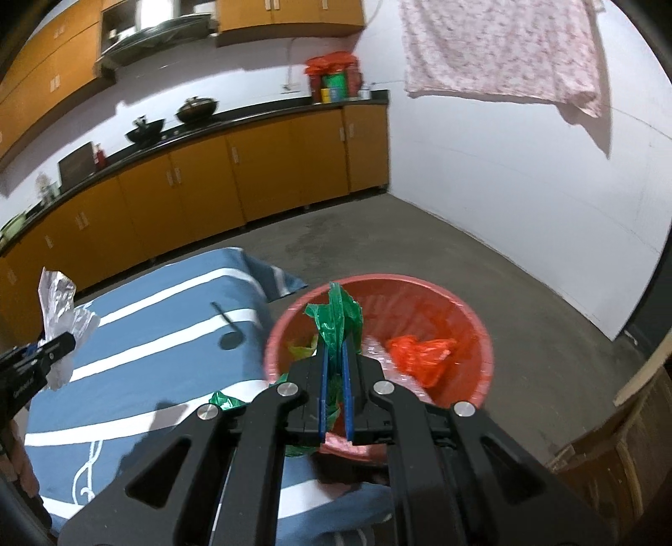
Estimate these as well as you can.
Measured from the camera, the spot at pixel (552, 339) is 739 mm away.
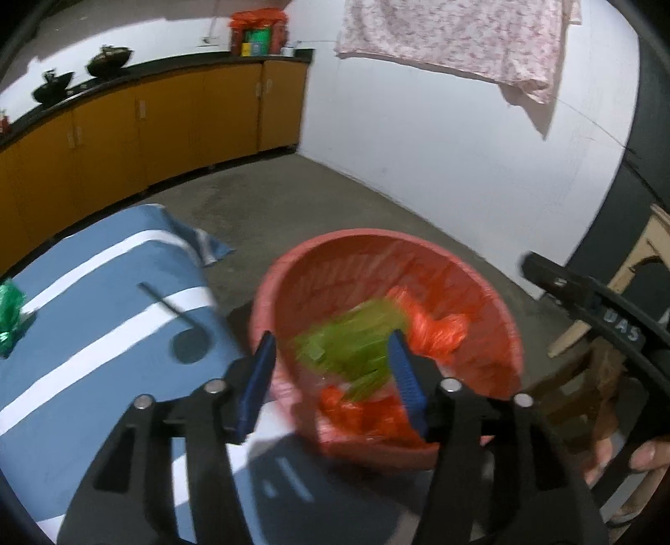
Measured from the camera, the spot at pixel (466, 237) is 1228 mm away.
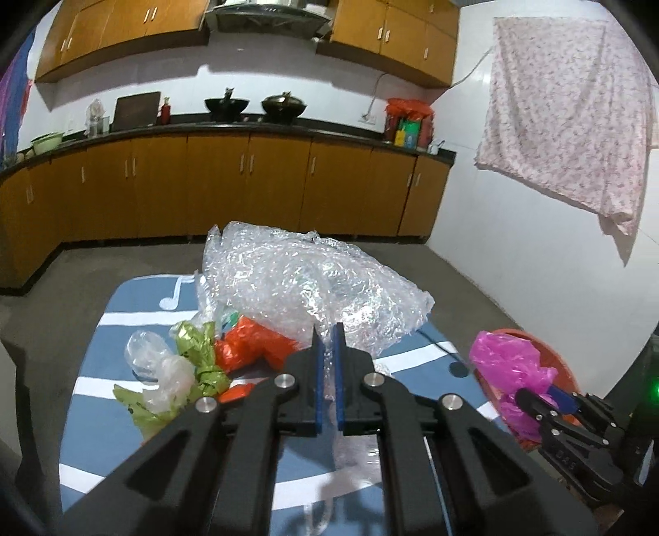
Measured from the camera, the spot at pixel (184, 175) is 1246 mm away.
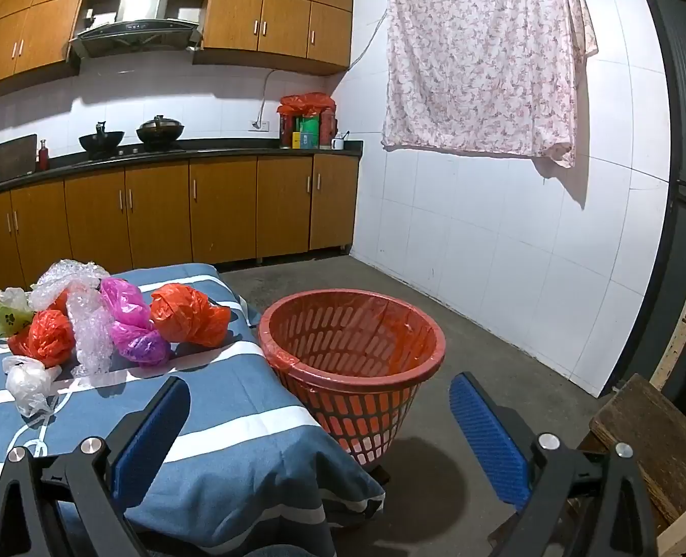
Measured from the camera, the spot at pixel (320, 48) is 1800 mm away.
